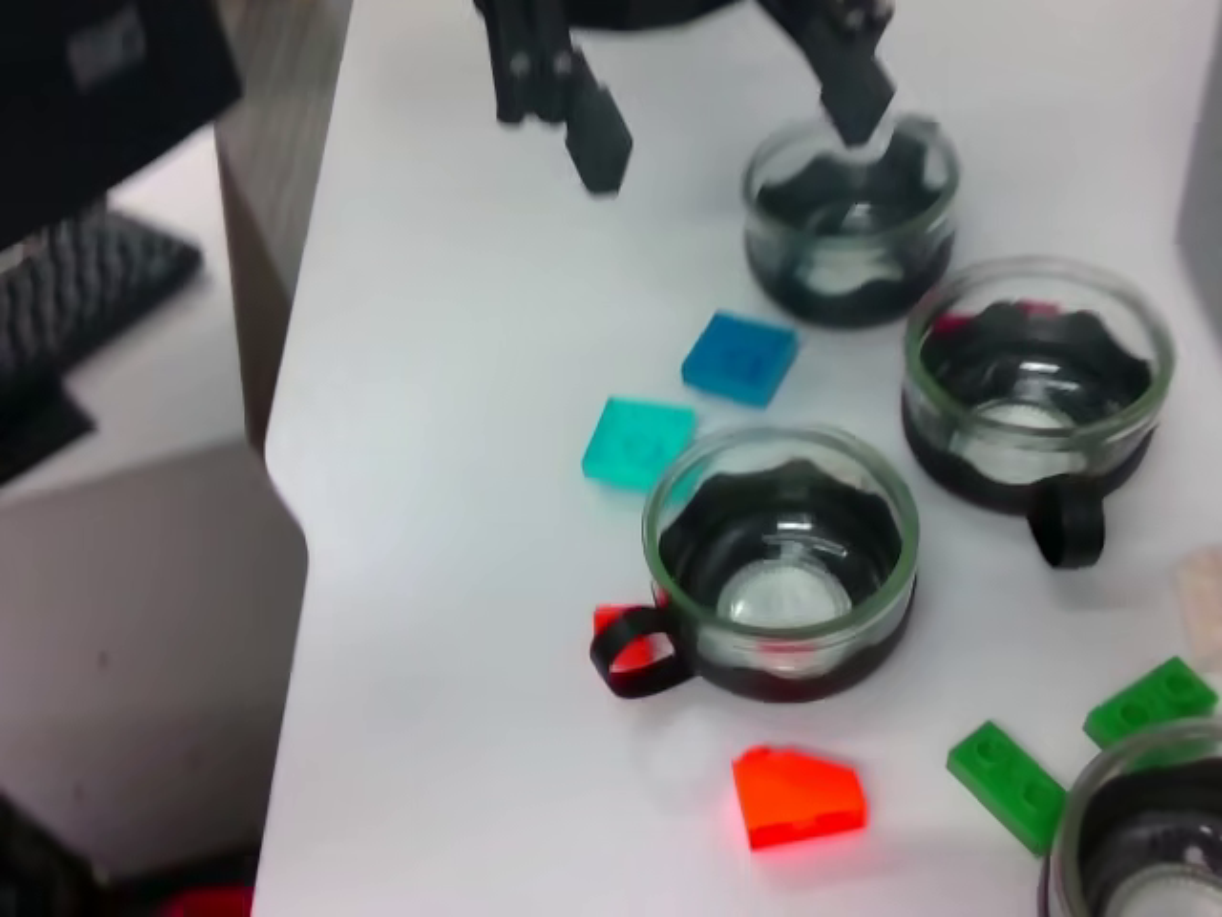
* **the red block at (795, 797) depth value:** 31 centimetres
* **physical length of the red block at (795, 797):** 3 centimetres
